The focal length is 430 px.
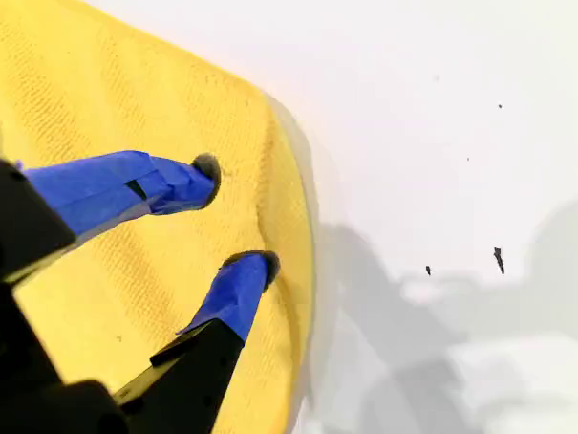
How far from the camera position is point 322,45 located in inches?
6.15

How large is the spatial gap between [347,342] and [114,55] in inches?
6.17

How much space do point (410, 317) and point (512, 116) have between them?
73mm

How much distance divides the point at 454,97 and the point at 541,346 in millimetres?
81

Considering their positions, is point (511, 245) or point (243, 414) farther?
point (243, 414)

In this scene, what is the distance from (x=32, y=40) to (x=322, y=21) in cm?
14.2

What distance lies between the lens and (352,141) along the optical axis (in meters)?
0.154

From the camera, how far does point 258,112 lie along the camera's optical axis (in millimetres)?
163

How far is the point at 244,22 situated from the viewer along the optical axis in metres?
0.170

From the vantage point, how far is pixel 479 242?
0.137 meters

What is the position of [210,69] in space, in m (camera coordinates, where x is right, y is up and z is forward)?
(-0.031, 0.059, 0.172)

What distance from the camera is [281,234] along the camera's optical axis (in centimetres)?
16.0

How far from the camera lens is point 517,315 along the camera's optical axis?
134 millimetres

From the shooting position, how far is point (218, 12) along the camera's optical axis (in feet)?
0.571

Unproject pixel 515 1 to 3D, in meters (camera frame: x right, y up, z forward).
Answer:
(0.066, 0.062, 0.124)

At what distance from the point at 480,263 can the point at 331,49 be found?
0.294 ft

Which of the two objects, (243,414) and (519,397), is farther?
(243,414)

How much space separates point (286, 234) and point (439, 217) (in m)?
0.055

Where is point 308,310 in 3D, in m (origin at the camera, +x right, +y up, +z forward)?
(0.008, -0.037, 0.171)

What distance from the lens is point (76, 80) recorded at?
0.194m
